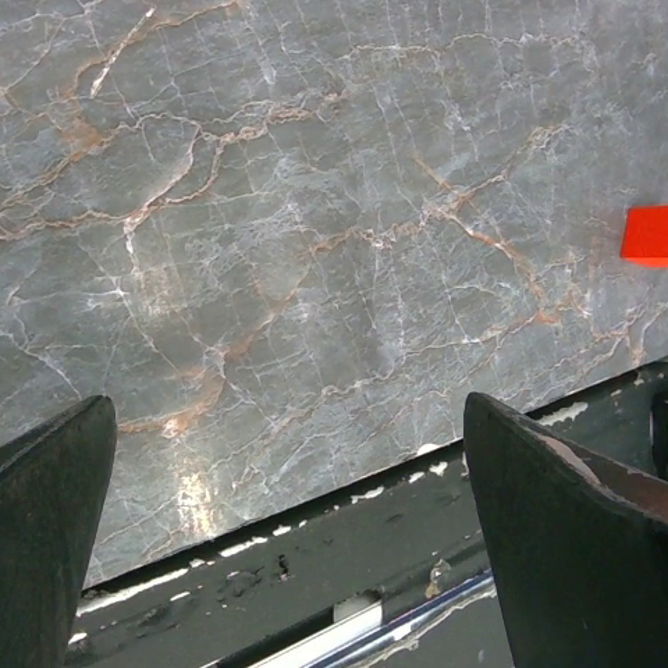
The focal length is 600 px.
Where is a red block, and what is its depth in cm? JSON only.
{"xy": [664, 242], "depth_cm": 27.7}
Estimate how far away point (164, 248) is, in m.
0.189
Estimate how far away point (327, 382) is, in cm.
22.2
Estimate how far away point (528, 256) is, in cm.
26.5
